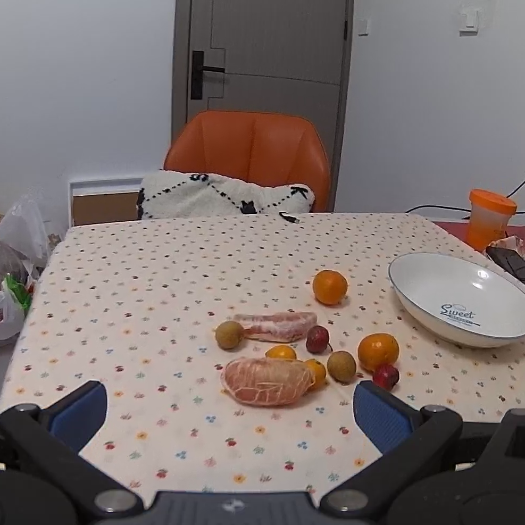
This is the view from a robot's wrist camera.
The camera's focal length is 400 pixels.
Looking from the camera, where would a wedge on the orange-lidded cup at (x=491, y=213) stop it from drifting sideways into the peeled pink pomelo segment at (x=252, y=381), left or right?
(1) right (2) left
=> 2
Suppose a person claims the peeled pink pomelo segment at (x=252, y=381) is farther from the lens than the orange-lidded cup at (x=491, y=213). Is that person right or wrong?
(1) wrong (2) right
=> 1
If you average the pixel positions of the orange at (x=329, y=284) and the orange-lidded cup at (x=491, y=213), is the result to the right or left of the orange at (x=329, y=284)?
(1) left (2) right
=> 2
Suppose a lens blur is added that grows stronger with distance from the camera. Which of the peeled pink pomelo segment at (x=252, y=381) or the orange-lidded cup at (x=491, y=213) would be less blurred?
(1) the orange-lidded cup (2) the peeled pink pomelo segment
=> 2
